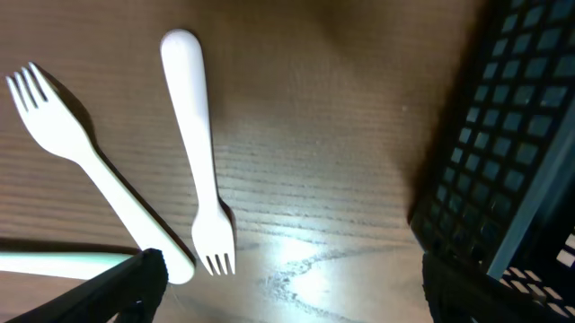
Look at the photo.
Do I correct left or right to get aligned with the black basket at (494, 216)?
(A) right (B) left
A

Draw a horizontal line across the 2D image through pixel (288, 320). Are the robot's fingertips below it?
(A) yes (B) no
B

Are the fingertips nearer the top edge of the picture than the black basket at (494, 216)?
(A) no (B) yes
A

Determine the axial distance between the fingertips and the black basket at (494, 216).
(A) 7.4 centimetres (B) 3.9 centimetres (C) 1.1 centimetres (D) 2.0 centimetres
B

